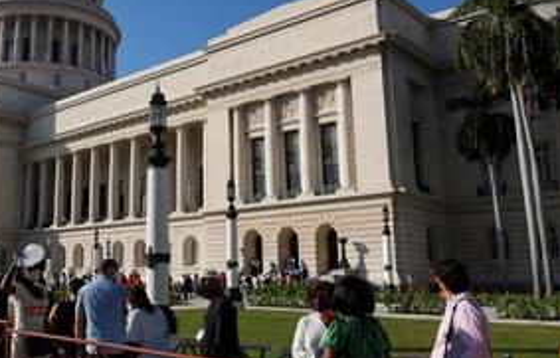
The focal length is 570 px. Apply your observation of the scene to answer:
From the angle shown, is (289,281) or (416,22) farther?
(416,22)

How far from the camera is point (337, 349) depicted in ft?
14.3

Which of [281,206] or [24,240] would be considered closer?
[281,206]

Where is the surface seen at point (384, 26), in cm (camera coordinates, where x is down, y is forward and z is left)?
(-932, 3793, -620)

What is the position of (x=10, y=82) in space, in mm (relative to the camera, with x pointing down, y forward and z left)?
(-10171, 56951, 28030)

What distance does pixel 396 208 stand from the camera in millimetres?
35252

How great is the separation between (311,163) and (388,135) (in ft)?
17.3

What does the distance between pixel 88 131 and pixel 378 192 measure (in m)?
29.3

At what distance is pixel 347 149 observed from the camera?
37750 mm

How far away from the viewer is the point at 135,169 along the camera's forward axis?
4960 cm

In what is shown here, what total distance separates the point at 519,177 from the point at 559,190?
8.11 feet

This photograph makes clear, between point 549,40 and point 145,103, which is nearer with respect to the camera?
point 549,40

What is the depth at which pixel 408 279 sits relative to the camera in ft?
112

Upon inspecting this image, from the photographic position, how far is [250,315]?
2141cm

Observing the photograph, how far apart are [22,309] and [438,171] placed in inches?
1490

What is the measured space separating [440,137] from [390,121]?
7567 millimetres

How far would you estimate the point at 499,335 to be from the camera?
16.4 meters

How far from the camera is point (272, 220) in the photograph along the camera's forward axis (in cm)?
3932

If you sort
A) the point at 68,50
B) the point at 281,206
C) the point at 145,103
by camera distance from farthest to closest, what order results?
1. the point at 68,50
2. the point at 145,103
3. the point at 281,206

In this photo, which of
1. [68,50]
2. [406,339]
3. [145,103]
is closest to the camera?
[406,339]

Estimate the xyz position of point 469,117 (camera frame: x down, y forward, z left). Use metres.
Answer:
(-3.67, 38.44, -11.47)

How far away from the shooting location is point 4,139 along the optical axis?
182 feet

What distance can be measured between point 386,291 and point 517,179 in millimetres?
18526
